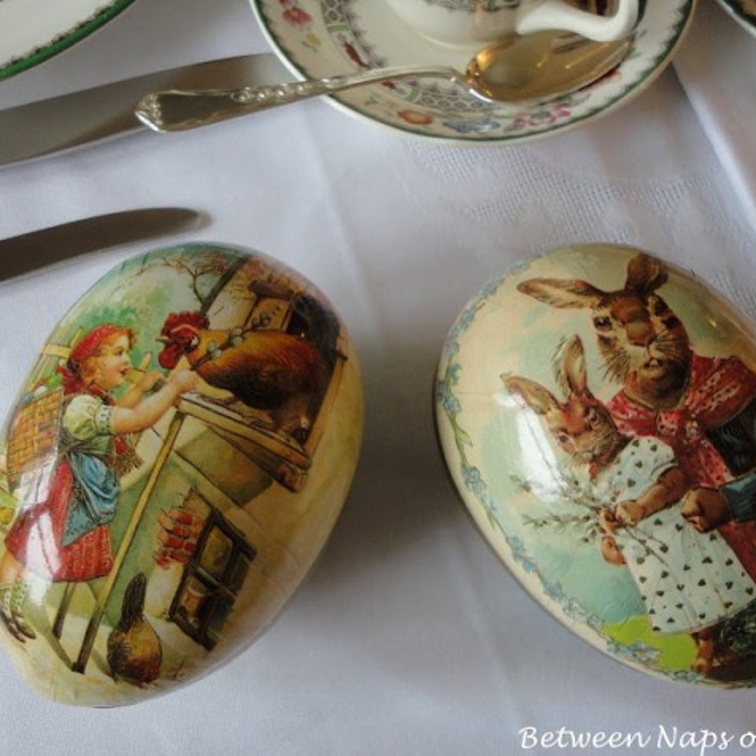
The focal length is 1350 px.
The silver spoon: how long? Use inches.
Answer: The overall length of the silver spoon works out to 5.5 inches.
depth of the decorated egg with rabbit illustration near (642, 464)
Use inches.
Answer: Measured from the camera, the decorated egg with rabbit illustration near (642, 464) is 11.8 inches away.
Compared to 5.4 inches, is the paper mache easter egg near (169, 472) wider?
Answer: no
Where along the depth axis is the silver spoon, counting from the camera? Use inches.
Answer: In this image, the depth of the silver spoon is roughly 15.0 inches.
Check the length of the paper mache easter egg near (169, 472). Use inches.
Answer: The true length of the paper mache easter egg near (169, 472), not its pixel size, is 4.4 inches.
Compute the depth of the paper mache easter egg near (169, 472) in camera coordinates. Use inches.
Answer: The paper mache easter egg near (169, 472) sits 11.8 inches from the camera.
